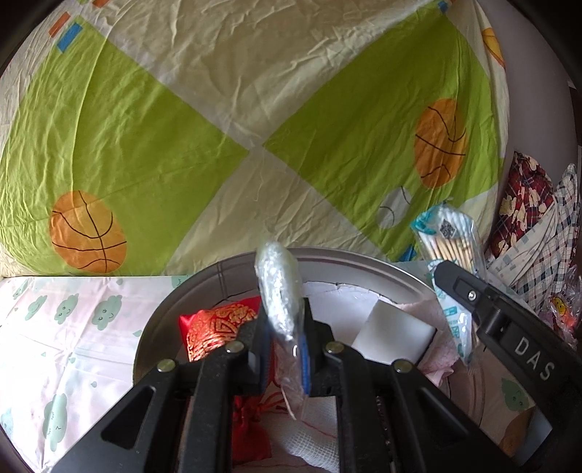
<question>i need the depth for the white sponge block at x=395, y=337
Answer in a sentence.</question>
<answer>Along the camera's viewing axis, the white sponge block at x=395, y=337 is 132 millimetres out.</answer>
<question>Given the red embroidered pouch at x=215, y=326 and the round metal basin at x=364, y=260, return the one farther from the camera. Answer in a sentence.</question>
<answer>Between the red embroidered pouch at x=215, y=326 and the round metal basin at x=364, y=260, the more distant from the lens is the round metal basin.</answer>
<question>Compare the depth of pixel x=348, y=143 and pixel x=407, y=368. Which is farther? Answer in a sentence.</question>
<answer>Of pixel x=348, y=143 and pixel x=407, y=368, the one with the larger depth is pixel x=348, y=143.</answer>
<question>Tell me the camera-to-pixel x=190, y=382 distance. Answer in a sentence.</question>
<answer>The distance between the lens and pixel x=190, y=382 is 66 millimetres.</answer>
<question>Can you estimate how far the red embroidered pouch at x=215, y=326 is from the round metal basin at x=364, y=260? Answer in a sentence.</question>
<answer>A string stretched from the round metal basin at x=364, y=260 to the red embroidered pouch at x=215, y=326 would measure 182 millimetres.</answer>
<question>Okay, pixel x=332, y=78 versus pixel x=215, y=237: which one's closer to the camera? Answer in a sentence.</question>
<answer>Comparing pixel x=332, y=78 and pixel x=215, y=237, the smaller distance from the camera belongs to pixel x=332, y=78.</answer>
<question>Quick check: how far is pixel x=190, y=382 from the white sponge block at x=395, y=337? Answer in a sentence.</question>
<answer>Pixel x=190, y=382 and the white sponge block at x=395, y=337 are 130 millimetres apart.</answer>
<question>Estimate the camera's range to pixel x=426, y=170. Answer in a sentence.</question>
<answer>The camera is separated from pixel x=426, y=170 by 285 millimetres.</answer>
